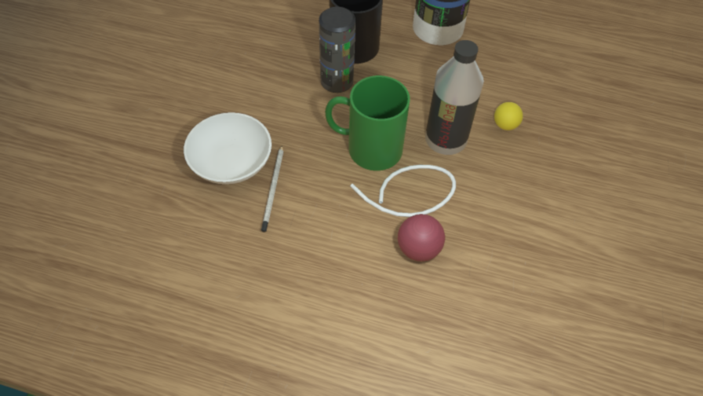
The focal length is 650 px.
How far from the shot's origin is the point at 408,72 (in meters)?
1.067

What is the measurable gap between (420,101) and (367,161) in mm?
160

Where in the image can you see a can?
(336, 49)

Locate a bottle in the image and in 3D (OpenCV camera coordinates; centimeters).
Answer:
[454, 100], at (13.8, -13.0, 87.8)

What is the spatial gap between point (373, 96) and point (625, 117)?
40.7 centimetres

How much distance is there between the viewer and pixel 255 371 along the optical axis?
791mm

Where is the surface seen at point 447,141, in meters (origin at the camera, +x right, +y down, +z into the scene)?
(0.140, -0.082, 0.951)

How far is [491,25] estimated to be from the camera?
113.2 centimetres

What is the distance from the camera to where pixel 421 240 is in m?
0.830

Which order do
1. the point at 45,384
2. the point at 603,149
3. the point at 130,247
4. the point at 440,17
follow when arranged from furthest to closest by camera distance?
the point at 440,17 → the point at 603,149 → the point at 130,247 → the point at 45,384

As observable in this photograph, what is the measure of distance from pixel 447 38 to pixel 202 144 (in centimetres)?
44.4

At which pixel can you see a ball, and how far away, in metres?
(421, 237), 0.830 metres

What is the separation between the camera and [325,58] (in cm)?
98.1

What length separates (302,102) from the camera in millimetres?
1027

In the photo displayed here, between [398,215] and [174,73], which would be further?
[174,73]

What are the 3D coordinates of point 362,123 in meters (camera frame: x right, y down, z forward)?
(0.015, -0.100, 0.879)

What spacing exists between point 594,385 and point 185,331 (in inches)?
19.87

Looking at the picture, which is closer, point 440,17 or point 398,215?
point 398,215

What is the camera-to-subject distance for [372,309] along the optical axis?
838 mm

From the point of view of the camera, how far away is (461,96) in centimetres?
86.9
